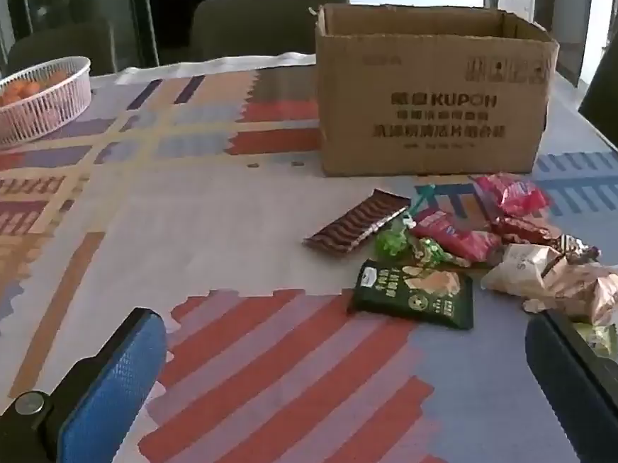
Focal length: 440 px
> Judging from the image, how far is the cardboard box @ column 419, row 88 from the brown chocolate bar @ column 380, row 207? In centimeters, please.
Around 11.5 centimeters
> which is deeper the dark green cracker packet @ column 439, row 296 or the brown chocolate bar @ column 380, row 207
The brown chocolate bar
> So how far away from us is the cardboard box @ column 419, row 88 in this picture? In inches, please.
Around 15.4 inches
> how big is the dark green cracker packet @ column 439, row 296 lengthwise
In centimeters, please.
Around 8.6 centimeters
